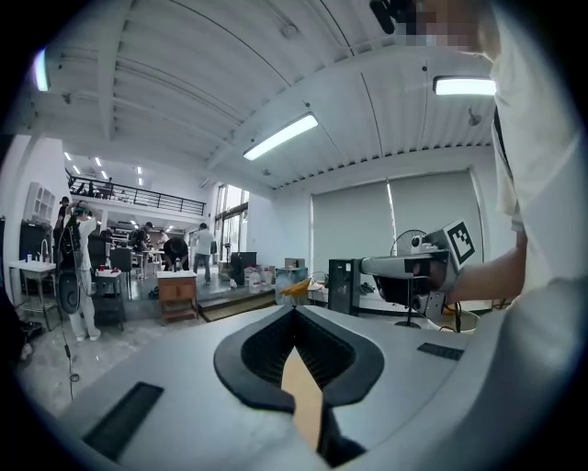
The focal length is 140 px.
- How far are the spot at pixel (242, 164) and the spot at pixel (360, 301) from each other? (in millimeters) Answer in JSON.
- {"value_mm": 3738}
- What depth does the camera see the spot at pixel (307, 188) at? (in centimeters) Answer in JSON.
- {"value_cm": 342.6}
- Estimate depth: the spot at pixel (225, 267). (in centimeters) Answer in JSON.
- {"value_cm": 432.3}
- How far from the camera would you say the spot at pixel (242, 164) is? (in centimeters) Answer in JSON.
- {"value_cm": 271.6}
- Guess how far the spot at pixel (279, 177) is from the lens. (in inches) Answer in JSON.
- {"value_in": 132.6}
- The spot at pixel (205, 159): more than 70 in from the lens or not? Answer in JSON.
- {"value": true}
